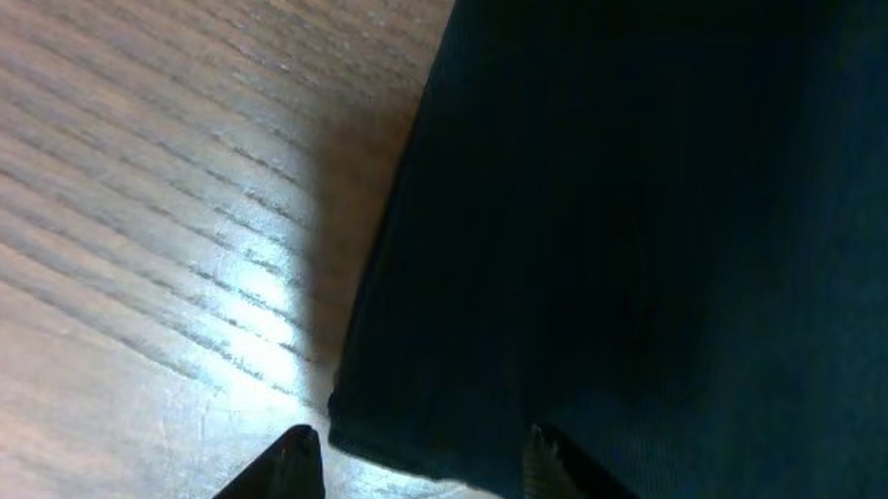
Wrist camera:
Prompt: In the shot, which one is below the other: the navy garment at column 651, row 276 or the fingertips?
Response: the fingertips

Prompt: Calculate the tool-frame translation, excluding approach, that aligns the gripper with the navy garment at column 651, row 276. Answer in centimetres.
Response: 4.6 cm to the right and 2.5 cm up

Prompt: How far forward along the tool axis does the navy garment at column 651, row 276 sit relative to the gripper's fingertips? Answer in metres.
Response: 0.022 m

